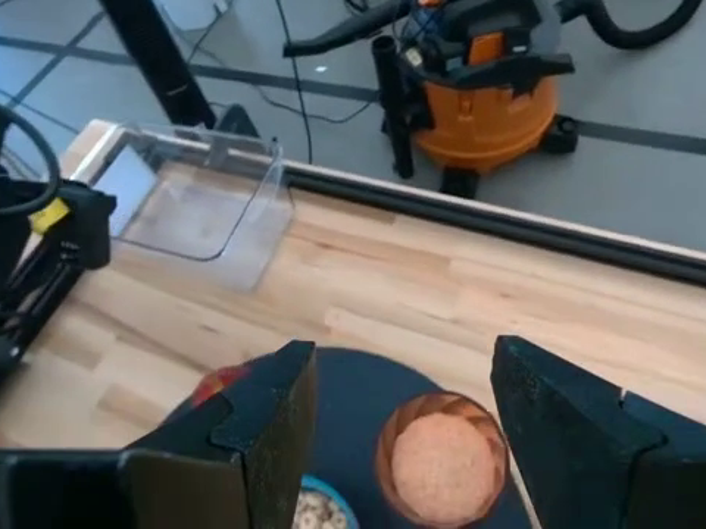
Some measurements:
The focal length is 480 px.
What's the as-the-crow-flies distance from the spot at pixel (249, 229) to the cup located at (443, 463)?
It comes to 29.0 cm.
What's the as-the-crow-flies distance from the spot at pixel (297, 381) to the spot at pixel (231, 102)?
It comes to 219.8 cm.
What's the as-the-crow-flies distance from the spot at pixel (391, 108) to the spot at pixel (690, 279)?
It comes to 108.1 cm.
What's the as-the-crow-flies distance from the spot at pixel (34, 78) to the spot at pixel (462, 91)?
It comes to 243.6 cm.
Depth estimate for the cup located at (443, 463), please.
It's about 32.1 cm away.
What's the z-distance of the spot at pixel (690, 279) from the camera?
That's 45.0 cm.
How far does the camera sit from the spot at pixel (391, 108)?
That's 139.8 cm.
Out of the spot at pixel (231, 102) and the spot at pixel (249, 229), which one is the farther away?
It's the spot at pixel (231, 102).
